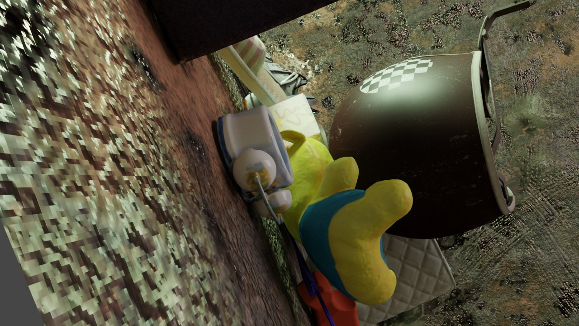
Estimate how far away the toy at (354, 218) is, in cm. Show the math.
Edges: (282, 131), (384, 302)
Physical size ≈ 21.5 cm
Size in the image = √((384 - 282)² + (302 - 131)²) = 199 px
Focal length ≈ 420 px
Depth = focal length × physical size / size in the image = 420 × 21.5 / 199 = 45.4 cm
